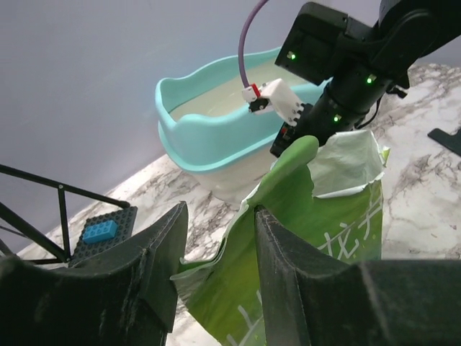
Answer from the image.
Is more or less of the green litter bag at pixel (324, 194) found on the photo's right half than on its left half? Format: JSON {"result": "more"}
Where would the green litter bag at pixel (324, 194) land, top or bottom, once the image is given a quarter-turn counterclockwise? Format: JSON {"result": "top"}
